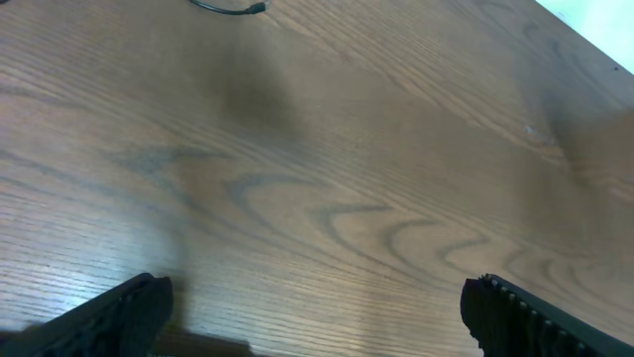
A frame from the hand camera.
Along the camera's viewing axis, the spot at pixel (528, 47) is 63.1 cm out.
From the lens, the spot at pixel (407, 103) is about 47.7 cm away.
The picture puts the spot at pixel (401, 238) at a depth of 43.5 cm.
Of the spot at pixel (509, 173) and the spot at pixel (241, 292), the more remote from the camera is the spot at pixel (509, 173).
Along the camera's viewing axis, the spot at pixel (344, 319) is 38.3 cm out.
